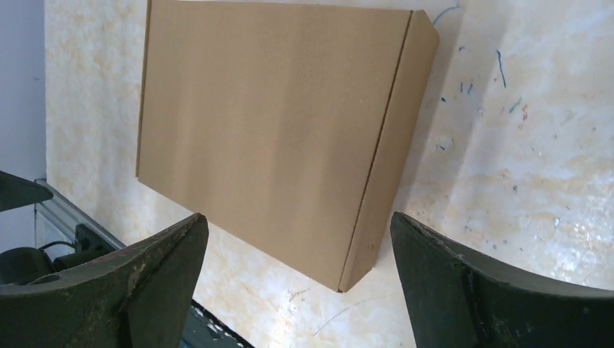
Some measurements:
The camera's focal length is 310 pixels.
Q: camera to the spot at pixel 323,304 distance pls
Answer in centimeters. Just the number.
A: 29.9
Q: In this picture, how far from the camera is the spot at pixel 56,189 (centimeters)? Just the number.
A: 61.5
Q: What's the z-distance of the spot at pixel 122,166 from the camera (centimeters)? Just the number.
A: 47.0
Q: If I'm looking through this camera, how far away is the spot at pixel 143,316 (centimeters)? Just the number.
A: 8.9
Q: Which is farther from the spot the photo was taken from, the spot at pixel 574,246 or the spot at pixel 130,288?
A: spot at pixel 574,246
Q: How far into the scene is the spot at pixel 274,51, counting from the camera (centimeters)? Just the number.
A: 22.1
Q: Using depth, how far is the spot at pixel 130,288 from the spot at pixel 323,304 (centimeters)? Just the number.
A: 24.4
